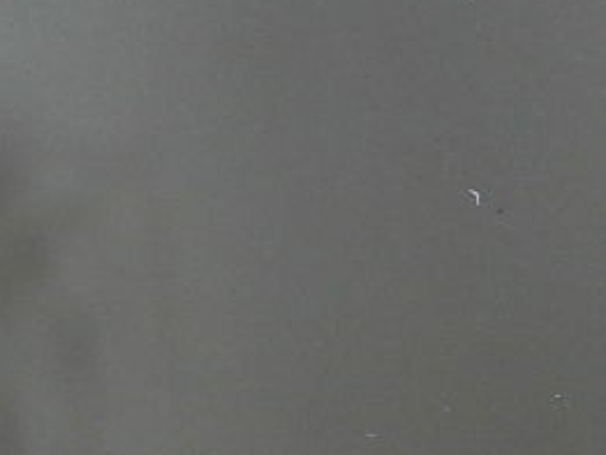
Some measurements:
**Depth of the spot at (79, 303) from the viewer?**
45.6 centimetres

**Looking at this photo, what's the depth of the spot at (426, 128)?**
44.0 centimetres

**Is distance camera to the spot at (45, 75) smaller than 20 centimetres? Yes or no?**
no

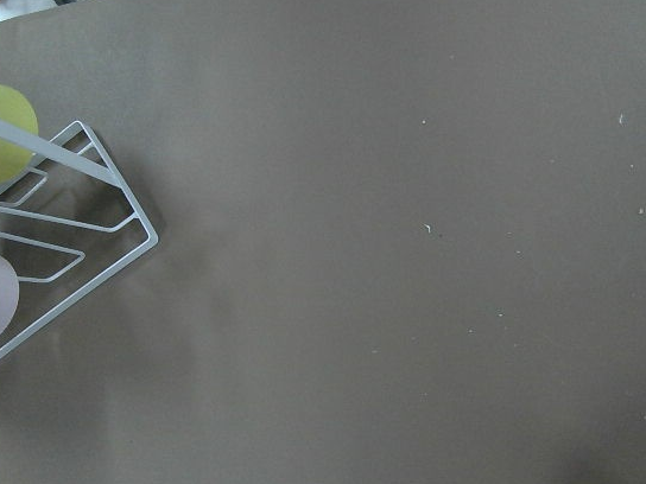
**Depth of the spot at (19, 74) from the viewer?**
52.5 centimetres

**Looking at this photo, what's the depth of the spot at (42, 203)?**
50.0 centimetres

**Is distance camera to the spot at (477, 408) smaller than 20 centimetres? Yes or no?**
no

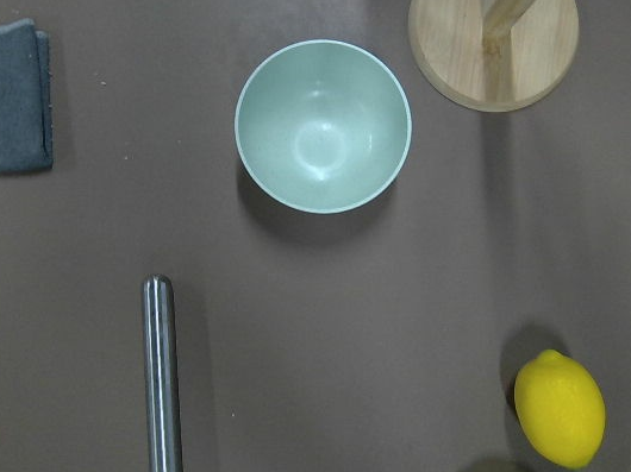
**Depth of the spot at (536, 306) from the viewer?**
46.8 centimetres

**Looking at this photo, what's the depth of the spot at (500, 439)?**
46.1 centimetres

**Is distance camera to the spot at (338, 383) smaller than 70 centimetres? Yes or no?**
yes

